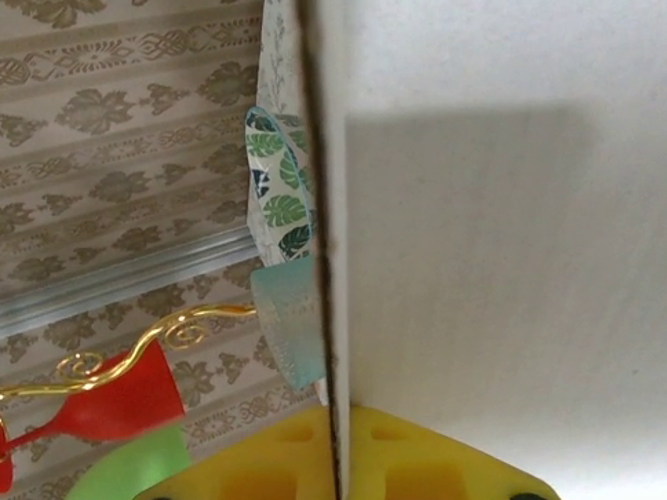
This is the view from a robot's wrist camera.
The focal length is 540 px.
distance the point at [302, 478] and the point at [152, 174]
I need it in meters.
0.624
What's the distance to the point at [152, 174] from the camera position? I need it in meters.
0.644
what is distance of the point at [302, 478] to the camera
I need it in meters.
0.071
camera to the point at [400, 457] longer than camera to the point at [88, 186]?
No.
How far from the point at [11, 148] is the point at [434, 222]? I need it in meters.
0.543
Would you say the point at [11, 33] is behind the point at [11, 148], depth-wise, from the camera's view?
No.
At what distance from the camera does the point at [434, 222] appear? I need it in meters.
0.087
